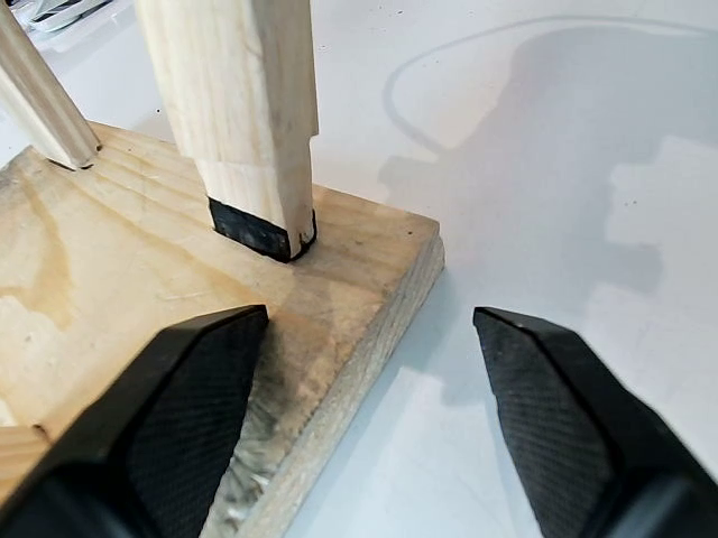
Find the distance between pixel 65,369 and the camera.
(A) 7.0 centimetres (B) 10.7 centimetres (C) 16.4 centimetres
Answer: (B) 10.7 centimetres
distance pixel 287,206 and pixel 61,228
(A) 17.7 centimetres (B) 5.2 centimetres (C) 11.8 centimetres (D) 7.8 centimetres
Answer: (C) 11.8 centimetres
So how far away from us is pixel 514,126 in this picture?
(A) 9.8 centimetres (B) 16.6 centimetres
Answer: (B) 16.6 centimetres
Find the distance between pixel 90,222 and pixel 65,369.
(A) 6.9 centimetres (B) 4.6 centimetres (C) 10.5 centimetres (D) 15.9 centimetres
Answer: (A) 6.9 centimetres
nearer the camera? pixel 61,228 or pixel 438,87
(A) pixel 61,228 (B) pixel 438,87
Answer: (A) pixel 61,228
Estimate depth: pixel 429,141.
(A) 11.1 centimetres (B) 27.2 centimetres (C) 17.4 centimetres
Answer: (C) 17.4 centimetres
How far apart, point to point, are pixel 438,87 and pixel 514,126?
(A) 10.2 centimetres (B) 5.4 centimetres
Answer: (B) 5.4 centimetres
